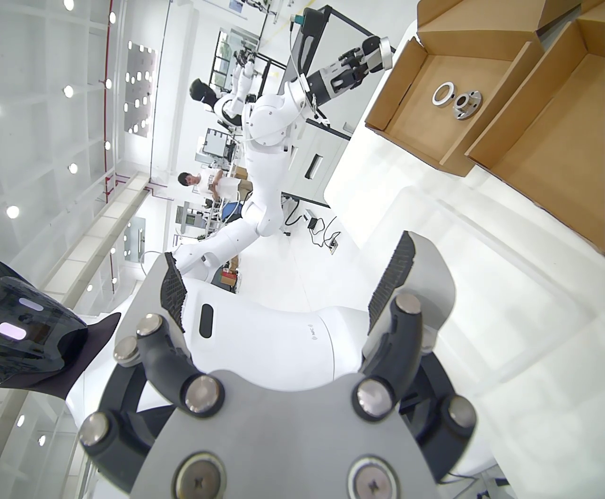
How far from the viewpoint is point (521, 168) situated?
31.2cm

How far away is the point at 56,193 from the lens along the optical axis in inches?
139.38

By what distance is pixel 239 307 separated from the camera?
0.455 meters

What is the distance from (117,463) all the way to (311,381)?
0.430 metres

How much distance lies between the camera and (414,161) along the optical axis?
0.514 meters

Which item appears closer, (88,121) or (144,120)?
(88,121)

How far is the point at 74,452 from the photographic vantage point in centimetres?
338.5

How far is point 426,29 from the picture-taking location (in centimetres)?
45.6

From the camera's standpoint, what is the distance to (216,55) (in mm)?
3823

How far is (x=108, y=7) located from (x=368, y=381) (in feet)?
18.861

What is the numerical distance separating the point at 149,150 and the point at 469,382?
18.986ft

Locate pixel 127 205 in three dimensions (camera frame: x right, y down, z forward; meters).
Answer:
(-3.325, -0.776, 4.642)

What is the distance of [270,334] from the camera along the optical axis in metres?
0.440

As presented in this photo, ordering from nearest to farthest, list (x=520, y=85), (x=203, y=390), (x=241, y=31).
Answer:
(x=203, y=390) < (x=520, y=85) < (x=241, y=31)

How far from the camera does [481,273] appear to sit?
1.128 feet

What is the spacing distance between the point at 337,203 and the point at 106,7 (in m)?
5.295

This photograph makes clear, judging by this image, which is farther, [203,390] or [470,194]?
[470,194]

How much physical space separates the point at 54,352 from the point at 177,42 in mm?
5128

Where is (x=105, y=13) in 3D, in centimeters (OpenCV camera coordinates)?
(-290.8, -366.9, 321.2)

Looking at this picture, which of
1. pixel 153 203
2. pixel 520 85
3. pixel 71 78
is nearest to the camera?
pixel 520 85

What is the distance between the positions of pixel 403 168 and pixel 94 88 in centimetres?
509.0

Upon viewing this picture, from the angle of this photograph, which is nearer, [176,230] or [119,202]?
[119,202]

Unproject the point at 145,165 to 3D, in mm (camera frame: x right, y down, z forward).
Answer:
(-3068, -1667, 4810)
